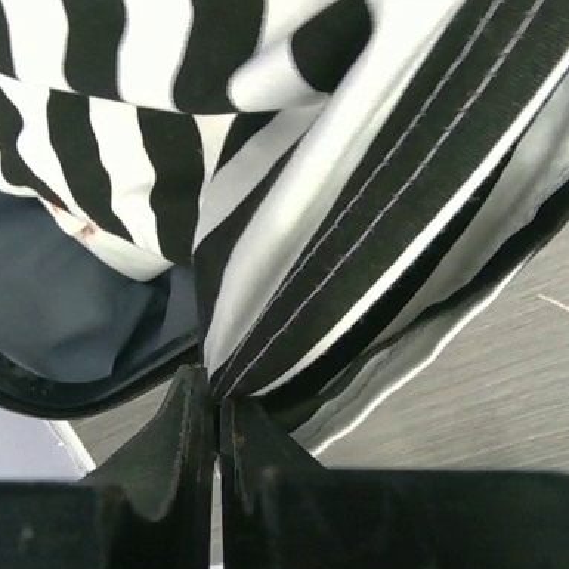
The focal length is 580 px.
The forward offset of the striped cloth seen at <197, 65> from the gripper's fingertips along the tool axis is 8.0 centimeters.
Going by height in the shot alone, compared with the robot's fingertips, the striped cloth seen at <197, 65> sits higher.
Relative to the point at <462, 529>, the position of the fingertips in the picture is higher.
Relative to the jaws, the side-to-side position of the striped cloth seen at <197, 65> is 0.5 centimeters to the left.
